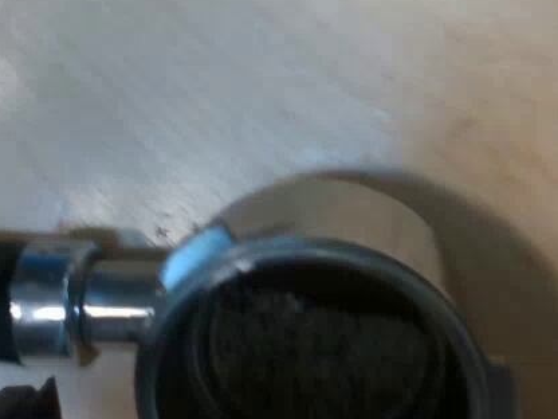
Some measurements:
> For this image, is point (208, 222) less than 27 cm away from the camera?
yes
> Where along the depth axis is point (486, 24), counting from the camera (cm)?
16.4 cm
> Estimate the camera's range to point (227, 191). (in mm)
175 mm
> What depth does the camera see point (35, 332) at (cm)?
16.0 cm
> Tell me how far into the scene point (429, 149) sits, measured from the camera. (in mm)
167 mm
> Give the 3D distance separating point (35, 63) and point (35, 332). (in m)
0.058 m
